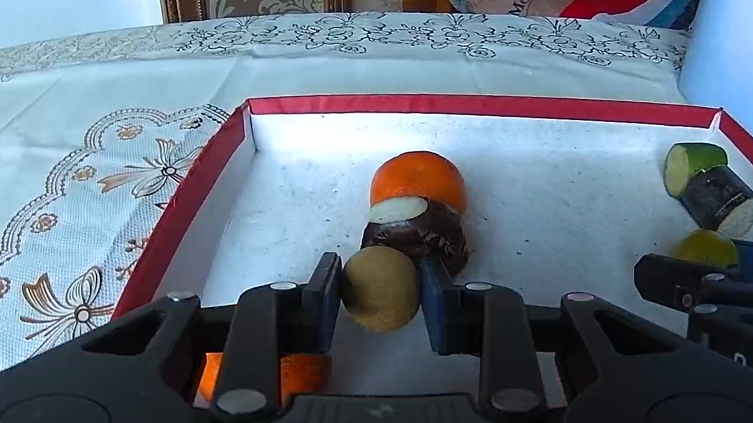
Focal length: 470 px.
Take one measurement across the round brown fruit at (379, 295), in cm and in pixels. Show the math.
True span ≈ 2.7 cm
Edge pixels: (379, 246), (379, 331)
Apparent span = 331 − 246 = 85 px
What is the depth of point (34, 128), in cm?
30.8
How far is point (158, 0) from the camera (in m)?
0.729
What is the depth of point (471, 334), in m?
0.100
